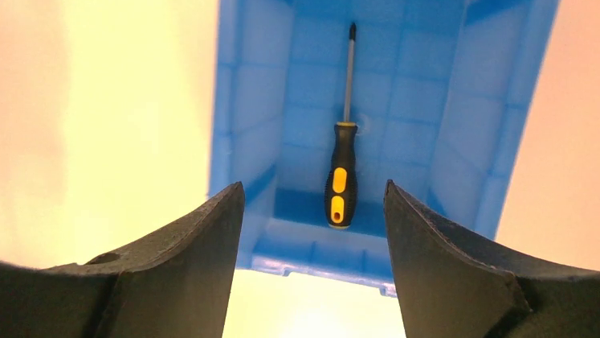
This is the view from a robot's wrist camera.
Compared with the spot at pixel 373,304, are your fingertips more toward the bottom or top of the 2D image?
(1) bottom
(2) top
2

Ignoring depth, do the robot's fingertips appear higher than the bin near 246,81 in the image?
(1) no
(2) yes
1

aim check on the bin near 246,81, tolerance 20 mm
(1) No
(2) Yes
1

